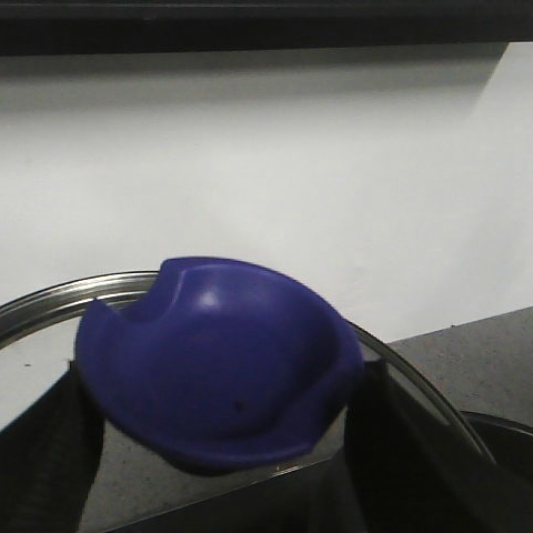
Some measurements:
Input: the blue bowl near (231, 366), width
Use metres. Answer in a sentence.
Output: I'd say 0.051m.
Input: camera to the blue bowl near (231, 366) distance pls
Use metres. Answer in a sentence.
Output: It's about 0.122m away.
